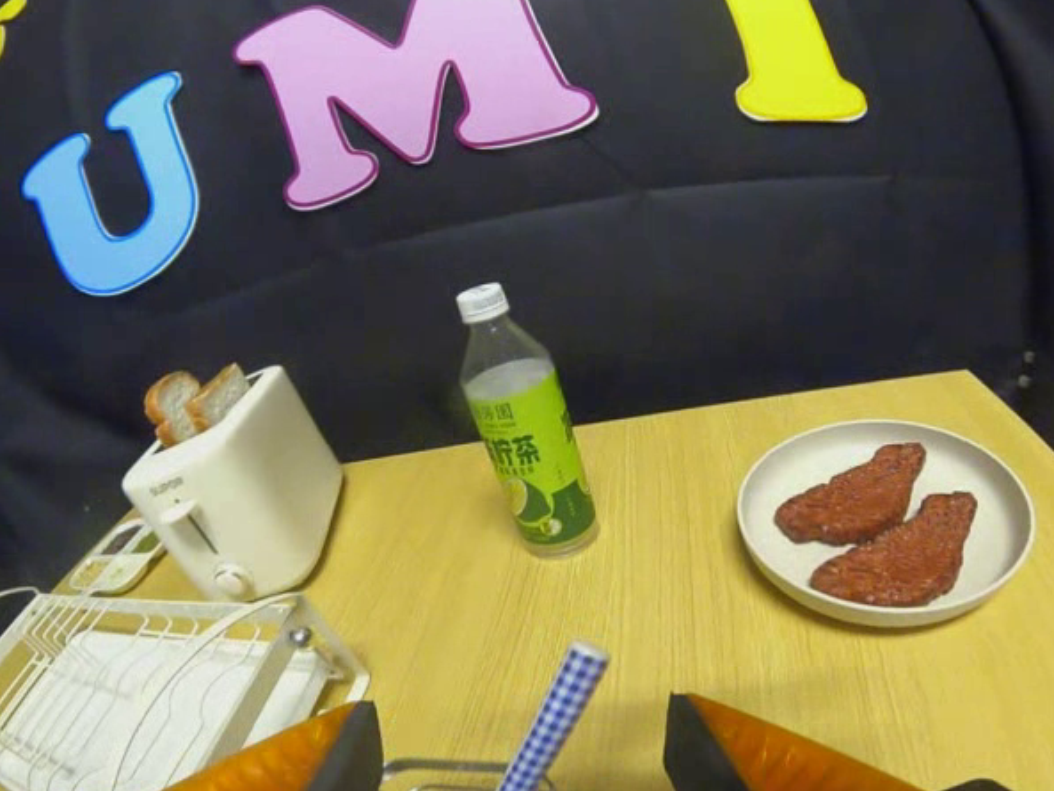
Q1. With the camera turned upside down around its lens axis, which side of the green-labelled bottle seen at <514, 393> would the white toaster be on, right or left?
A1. Right.

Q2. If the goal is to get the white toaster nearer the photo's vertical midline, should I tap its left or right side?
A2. Left.

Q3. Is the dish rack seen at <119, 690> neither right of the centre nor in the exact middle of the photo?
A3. Yes.

